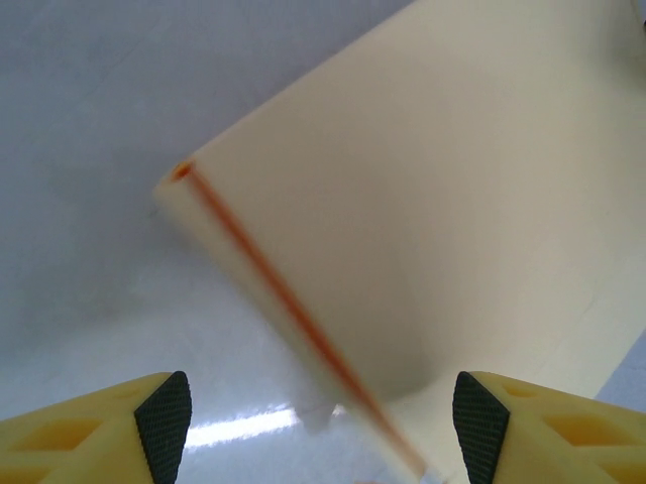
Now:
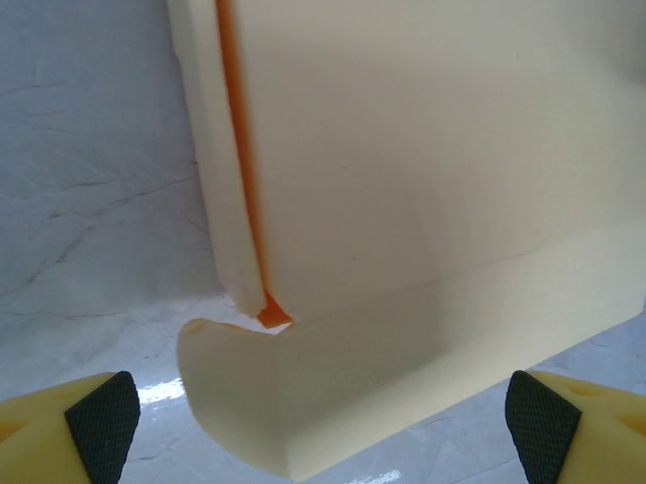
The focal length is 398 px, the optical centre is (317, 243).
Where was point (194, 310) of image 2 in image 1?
out of view
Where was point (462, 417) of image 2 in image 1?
out of view
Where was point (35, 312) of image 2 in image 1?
out of view
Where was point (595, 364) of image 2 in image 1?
out of view
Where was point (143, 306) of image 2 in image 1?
out of view
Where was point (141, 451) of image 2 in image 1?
out of view
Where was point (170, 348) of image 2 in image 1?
out of view
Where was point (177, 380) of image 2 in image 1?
out of view
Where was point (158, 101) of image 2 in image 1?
hidden
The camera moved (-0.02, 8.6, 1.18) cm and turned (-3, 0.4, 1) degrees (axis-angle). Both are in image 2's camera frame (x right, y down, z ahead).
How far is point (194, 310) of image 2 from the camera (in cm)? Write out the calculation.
In image 1: out of view, so can't triangulate
Depth ≈ 12.6 cm
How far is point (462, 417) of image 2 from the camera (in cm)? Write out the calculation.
In image 1: out of view, so can't triangulate
Depth ≈ 18.8 cm
